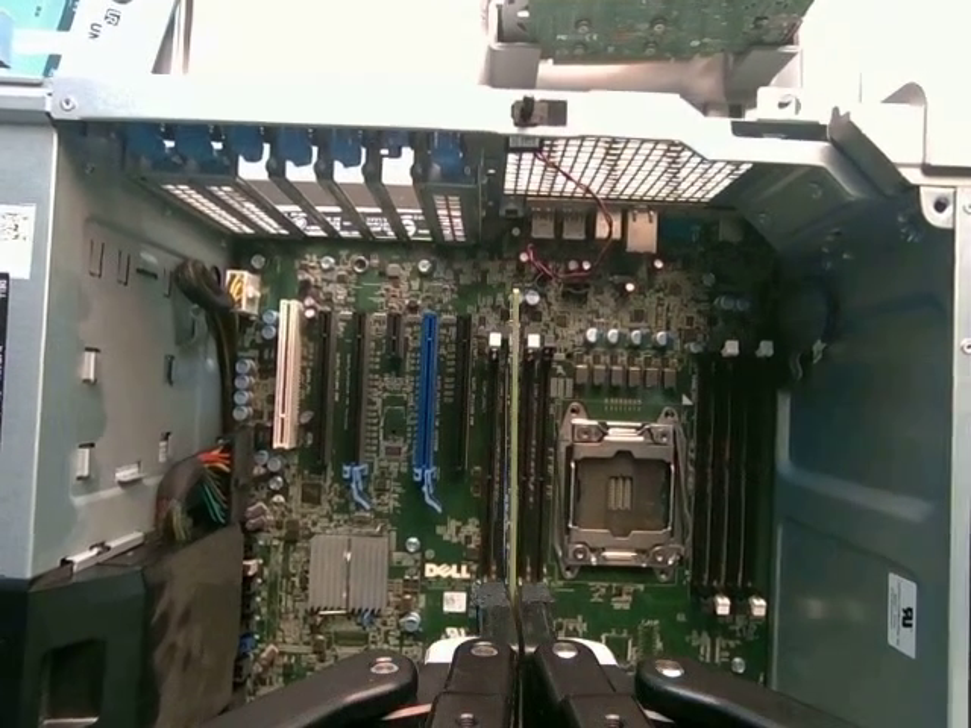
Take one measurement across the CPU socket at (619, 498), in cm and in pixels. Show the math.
Real span: about 8.5 cm
Endpoints: (618, 565), (621, 421)
Span in the image = sqrt((621 - 618)^2 + (565 - 421)^2) = 144 px
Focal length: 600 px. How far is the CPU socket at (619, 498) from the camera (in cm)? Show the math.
Distance from the camera = focal length * real span / span in the image = 600 * 8.5 / 144 = 35.4 cm
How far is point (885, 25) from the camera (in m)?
0.383
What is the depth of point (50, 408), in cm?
21.7
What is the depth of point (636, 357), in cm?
35.9
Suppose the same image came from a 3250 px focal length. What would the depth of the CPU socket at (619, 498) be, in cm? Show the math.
Distance from the camera = focal length * real span / span in the image = 3250 * 8.5 / 144 = 191.8 cm
